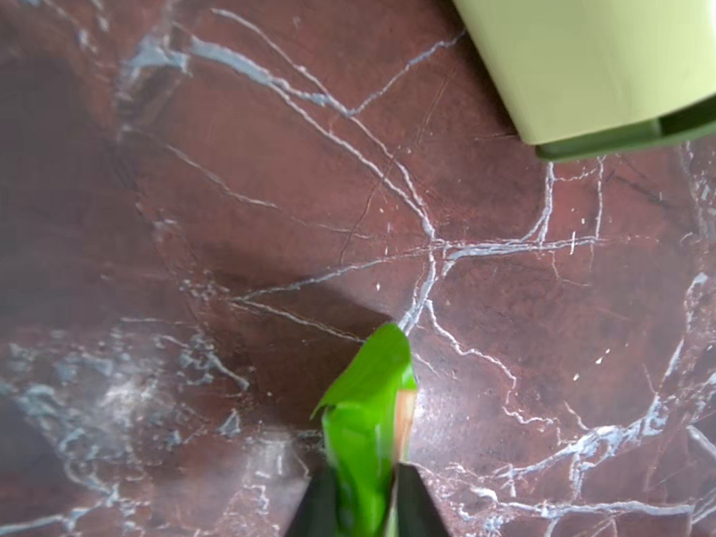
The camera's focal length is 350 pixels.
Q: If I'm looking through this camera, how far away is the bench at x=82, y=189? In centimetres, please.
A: 9.5cm
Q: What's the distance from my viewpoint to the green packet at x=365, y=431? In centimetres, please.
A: 8.1cm
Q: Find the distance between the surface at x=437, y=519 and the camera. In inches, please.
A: 2.8in
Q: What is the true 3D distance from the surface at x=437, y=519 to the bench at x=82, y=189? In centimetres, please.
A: 11.7cm
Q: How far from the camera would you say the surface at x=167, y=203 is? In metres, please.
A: 0.102m
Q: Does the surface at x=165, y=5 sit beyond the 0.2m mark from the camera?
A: No
